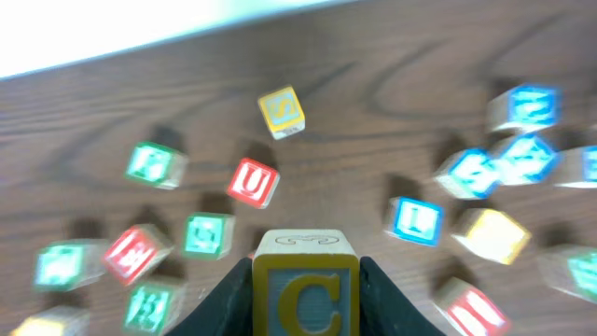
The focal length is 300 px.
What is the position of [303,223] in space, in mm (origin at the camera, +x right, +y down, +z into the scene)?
(3, 48, 263)

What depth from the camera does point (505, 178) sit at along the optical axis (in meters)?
0.26

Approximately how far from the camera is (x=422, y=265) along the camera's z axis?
0.838ft

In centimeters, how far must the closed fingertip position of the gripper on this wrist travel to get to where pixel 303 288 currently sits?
1.6

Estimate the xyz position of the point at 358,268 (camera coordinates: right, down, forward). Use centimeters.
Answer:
(1.6, 2.7, 8.1)

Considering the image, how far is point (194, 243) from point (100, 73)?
19.2 cm

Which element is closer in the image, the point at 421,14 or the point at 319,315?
the point at 319,315

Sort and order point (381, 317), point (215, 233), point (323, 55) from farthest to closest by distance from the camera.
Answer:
point (323, 55) → point (215, 233) → point (381, 317)

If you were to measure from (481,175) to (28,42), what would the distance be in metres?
0.39

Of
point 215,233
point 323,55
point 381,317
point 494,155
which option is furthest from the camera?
point 323,55

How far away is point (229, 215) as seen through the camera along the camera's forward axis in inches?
9.97

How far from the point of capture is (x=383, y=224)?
26.1 centimetres

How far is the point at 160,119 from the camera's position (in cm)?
27.8

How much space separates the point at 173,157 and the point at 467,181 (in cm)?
23.4

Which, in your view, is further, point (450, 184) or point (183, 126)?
point (183, 126)

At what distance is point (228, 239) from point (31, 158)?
20.3 cm

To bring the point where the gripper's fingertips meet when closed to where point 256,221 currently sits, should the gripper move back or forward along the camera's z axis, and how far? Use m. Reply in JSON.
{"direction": "forward", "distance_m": 0.168}

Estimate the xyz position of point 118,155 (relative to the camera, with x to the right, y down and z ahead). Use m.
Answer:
(-0.166, -0.012, 0.274)

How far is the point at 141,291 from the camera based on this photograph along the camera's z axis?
22.8cm

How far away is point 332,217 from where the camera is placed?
26.3 centimetres

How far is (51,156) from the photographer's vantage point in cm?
27.6

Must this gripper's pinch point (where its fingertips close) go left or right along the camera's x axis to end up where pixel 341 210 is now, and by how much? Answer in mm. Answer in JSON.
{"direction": "right", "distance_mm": 37}

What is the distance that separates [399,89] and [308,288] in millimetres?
241

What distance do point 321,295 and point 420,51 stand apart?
27.0cm

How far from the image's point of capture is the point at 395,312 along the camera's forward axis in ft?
0.20

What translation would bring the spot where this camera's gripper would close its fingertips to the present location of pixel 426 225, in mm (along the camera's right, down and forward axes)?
(97, 10, 135)

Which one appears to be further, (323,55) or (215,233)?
(323,55)
